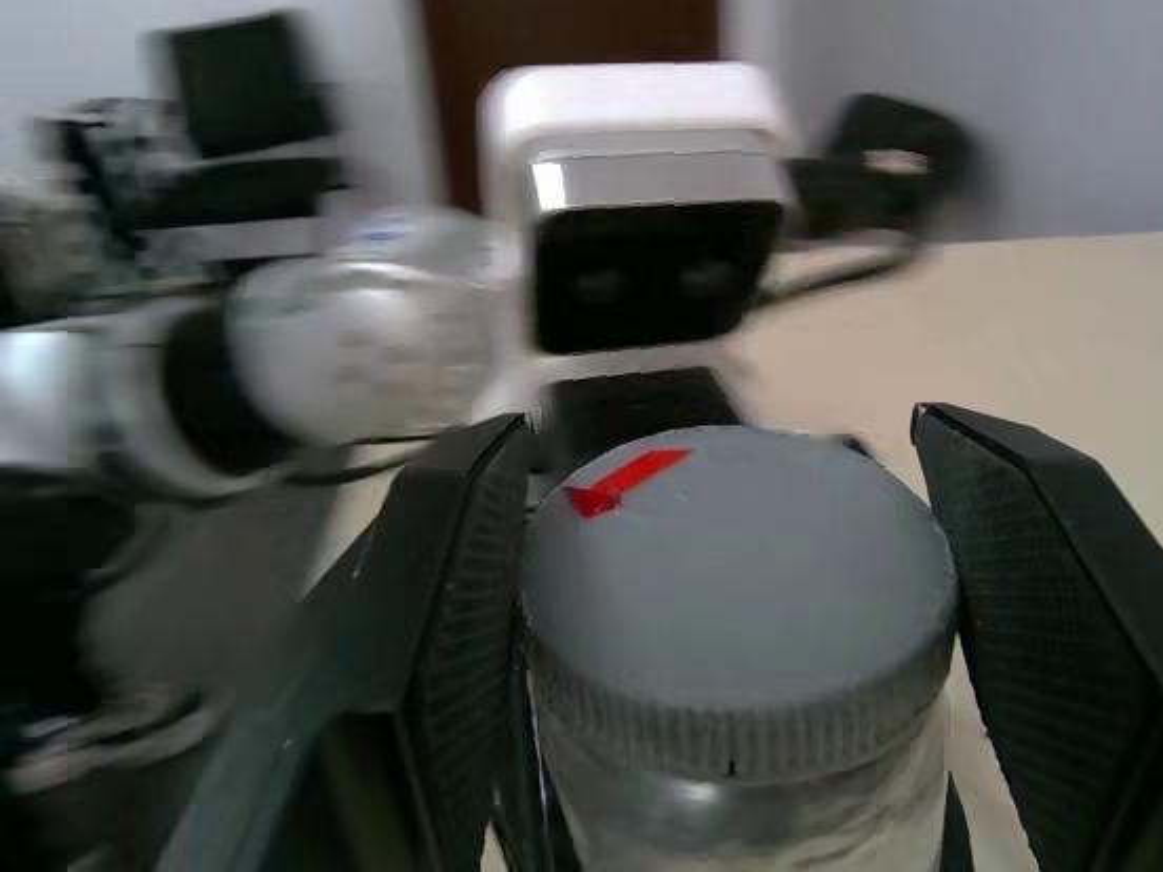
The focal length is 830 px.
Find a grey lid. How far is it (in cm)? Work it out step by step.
Pixel: (751, 618)
Endpoints: (525, 602), (955, 602)
Apparent size = 955 - 525 = 430 px
Actual size ~ 4.2 cm
Distance from the camera = focal length * actual size / apparent size = 830 * 4.2 / 430 = 8.1 cm
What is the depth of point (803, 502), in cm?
9.3
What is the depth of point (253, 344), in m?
0.250
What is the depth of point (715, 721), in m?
0.071
